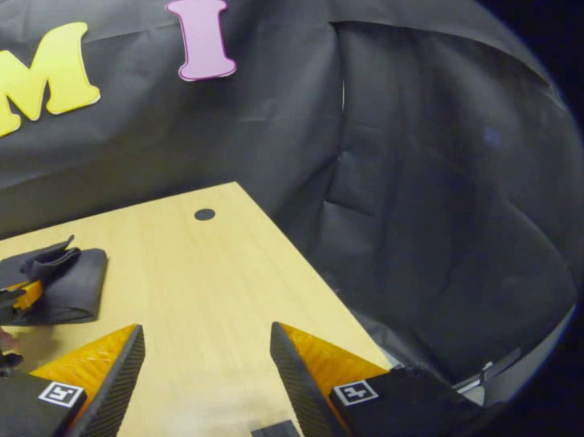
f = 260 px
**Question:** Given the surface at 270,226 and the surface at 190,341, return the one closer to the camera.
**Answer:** surface at 190,341

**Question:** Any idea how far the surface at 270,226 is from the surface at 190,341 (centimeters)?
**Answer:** 35.2

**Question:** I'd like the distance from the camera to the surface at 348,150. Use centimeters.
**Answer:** 89.8

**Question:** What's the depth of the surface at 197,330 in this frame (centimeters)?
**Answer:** 35.3

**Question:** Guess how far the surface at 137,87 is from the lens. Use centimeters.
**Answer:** 48.6

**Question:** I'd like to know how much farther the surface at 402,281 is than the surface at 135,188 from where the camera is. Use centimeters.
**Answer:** 33.5

